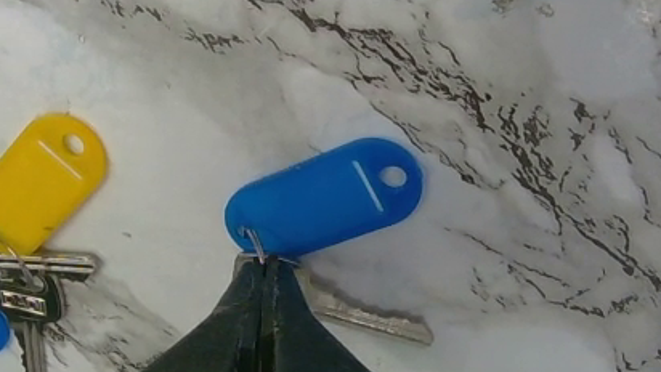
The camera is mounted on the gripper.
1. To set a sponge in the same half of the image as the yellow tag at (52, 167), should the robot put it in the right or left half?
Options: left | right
left
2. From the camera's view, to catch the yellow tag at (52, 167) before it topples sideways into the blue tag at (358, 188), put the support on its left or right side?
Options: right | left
right
